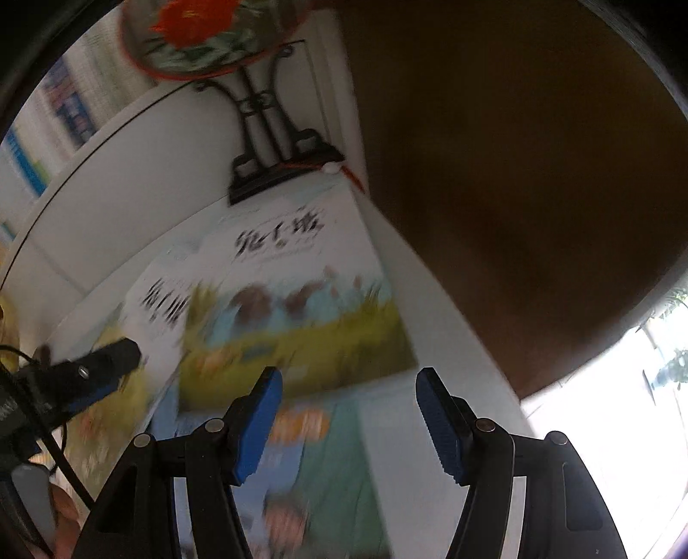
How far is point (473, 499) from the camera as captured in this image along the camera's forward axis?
4.5 centimetres

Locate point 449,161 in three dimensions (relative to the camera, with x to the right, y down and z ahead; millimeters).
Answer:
(80, -112, 175)

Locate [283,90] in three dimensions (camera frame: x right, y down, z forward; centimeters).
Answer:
(-7.0, -23.4, 21.6)

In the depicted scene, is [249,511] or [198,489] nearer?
[198,489]

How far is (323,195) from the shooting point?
10.34 inches

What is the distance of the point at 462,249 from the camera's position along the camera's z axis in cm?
21.7

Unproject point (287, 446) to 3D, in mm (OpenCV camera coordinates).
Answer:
(-36, 87, 143)

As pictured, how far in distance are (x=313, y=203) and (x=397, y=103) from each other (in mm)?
134

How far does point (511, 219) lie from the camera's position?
145mm

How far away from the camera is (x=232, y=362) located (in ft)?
0.570

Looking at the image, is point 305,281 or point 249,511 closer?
point 249,511

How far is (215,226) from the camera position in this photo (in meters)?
0.274

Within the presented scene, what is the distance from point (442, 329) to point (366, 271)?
72 millimetres

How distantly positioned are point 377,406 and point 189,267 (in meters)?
0.226

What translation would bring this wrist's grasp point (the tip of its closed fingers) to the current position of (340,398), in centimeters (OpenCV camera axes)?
(-0.5, 2.1, 2.5)

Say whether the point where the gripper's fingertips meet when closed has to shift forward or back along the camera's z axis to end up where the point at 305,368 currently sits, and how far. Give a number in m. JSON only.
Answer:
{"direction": "forward", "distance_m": 0.037}

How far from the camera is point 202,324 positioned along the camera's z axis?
196 millimetres

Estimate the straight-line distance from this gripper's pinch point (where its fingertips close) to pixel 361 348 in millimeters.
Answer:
42

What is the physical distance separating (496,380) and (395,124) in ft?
0.806

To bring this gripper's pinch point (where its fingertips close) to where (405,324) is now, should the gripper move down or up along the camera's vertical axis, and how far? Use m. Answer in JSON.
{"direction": "up", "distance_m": 0.023}

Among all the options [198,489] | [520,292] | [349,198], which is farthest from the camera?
[349,198]

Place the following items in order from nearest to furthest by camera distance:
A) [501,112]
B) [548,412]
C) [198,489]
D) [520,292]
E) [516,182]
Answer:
[198,489] < [501,112] < [516,182] < [520,292] < [548,412]

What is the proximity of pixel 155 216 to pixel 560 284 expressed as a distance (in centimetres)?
43.6

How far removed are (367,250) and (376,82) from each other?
18.5 centimetres

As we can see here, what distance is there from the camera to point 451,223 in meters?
0.214

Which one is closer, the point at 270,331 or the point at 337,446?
the point at 337,446

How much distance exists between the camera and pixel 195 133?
22.4 cm
